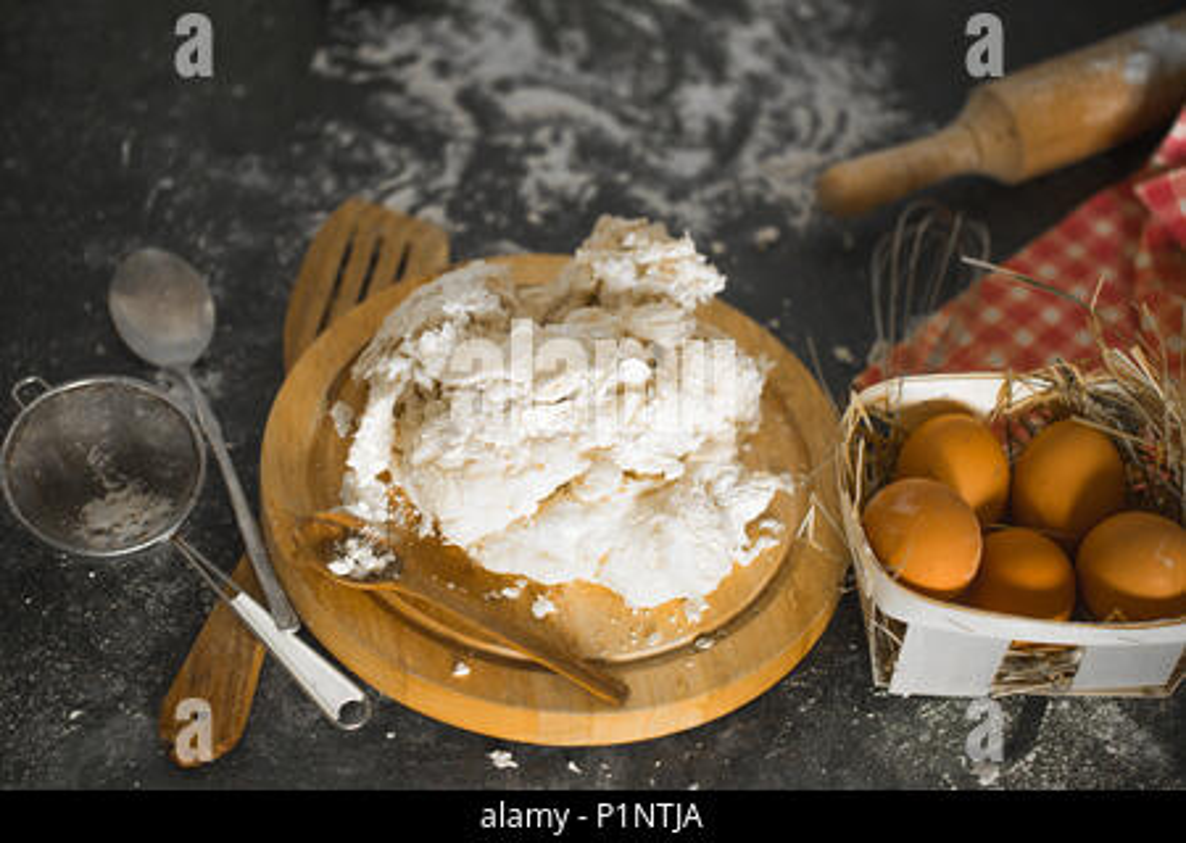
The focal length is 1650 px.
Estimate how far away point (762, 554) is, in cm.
77.7
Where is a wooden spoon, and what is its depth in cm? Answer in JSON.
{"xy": [312, 309], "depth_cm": 90.0}
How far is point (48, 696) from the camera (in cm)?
76.2
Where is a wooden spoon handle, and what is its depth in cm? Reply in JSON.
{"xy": [512, 636], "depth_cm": 72.2}
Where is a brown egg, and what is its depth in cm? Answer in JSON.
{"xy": [1068, 480], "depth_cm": 74.9}
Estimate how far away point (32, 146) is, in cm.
100.3
